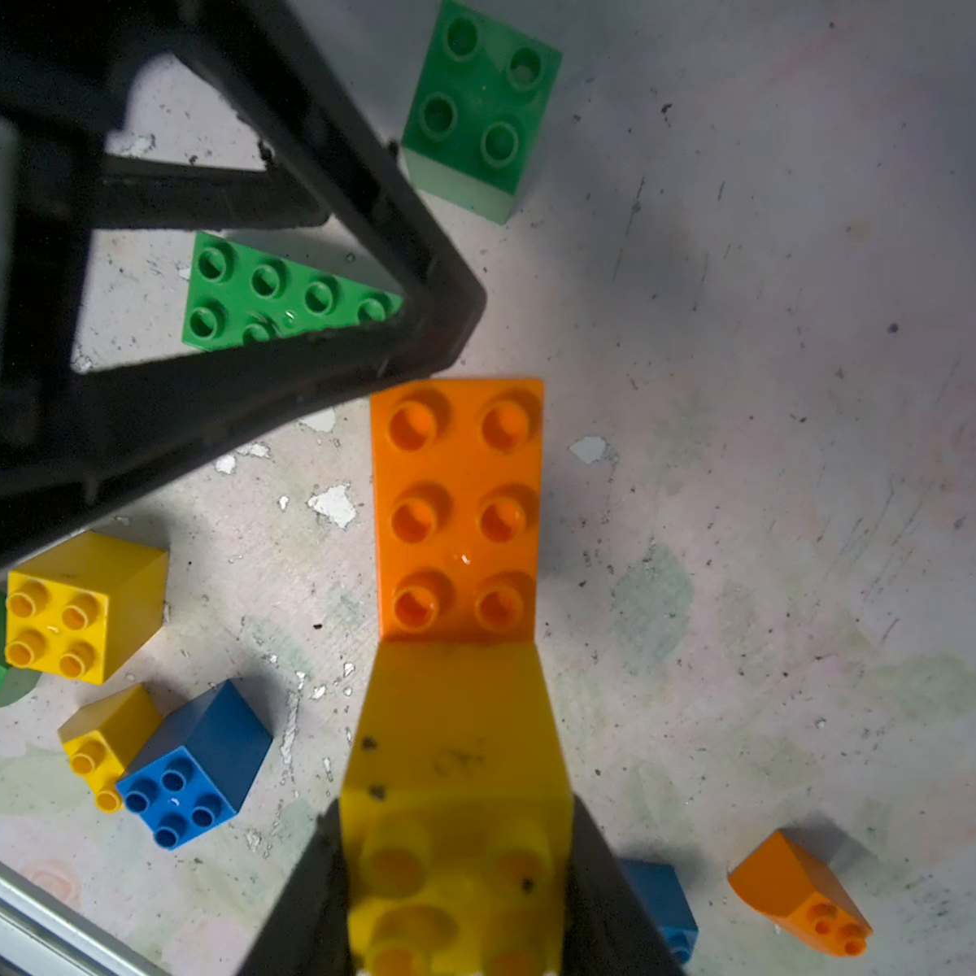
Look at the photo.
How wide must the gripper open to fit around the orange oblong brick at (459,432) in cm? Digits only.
3.1
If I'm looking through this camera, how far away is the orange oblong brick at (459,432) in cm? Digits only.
10.2
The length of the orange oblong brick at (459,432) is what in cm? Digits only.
4.7
